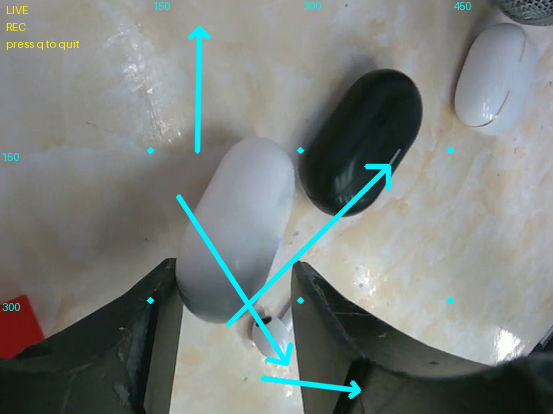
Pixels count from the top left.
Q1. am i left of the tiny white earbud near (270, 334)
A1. Yes

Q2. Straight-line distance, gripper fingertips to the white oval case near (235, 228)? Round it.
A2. 3 centimetres

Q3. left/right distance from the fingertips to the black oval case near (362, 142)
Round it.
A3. Right: 5 centimetres

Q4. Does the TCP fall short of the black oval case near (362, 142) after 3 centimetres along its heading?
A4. Yes

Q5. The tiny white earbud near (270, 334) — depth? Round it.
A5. 19 centimetres

